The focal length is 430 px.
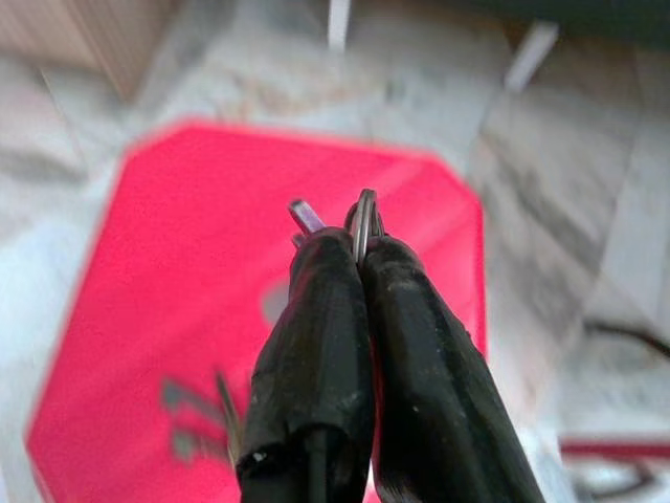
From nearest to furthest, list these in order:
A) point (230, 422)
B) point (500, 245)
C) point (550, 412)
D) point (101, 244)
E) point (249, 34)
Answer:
point (230, 422), point (101, 244), point (550, 412), point (500, 245), point (249, 34)

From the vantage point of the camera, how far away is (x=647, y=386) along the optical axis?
71.4cm

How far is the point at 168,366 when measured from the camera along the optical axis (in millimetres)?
247

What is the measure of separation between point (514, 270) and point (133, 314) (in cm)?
68.8

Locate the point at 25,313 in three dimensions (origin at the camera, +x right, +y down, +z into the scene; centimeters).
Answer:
(-49.2, 10.2, 67.4)

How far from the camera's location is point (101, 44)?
0.711 meters

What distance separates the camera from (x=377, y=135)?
2.789ft

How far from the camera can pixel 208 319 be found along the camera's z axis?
0.259 meters

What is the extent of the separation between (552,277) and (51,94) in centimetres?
103.0

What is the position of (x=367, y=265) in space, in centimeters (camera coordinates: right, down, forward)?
(0.6, 0.3, 7.9)

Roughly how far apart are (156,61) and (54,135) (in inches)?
9.87

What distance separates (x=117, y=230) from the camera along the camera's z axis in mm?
276

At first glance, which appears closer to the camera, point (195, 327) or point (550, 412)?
point (195, 327)

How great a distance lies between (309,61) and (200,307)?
780 mm

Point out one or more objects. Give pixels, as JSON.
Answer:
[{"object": "thin metal ring", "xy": [364, 223]}]

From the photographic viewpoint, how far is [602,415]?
0.686 meters

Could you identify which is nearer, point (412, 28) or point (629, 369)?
point (629, 369)

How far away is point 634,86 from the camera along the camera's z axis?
37.36 inches
